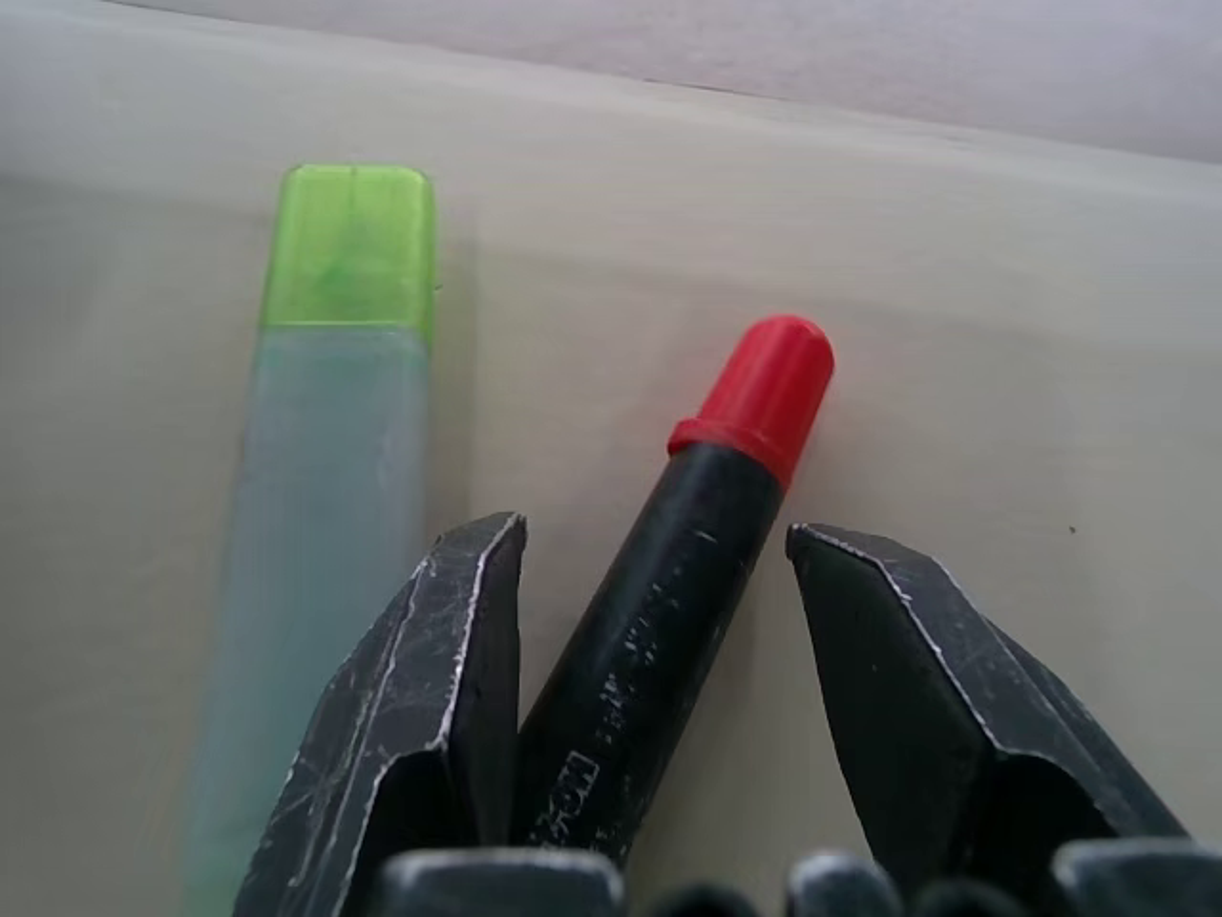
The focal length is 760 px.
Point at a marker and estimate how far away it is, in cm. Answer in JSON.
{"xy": [608, 717], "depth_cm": 9.4}
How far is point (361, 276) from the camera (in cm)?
11.5
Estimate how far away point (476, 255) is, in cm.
13.4
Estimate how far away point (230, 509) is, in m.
0.114
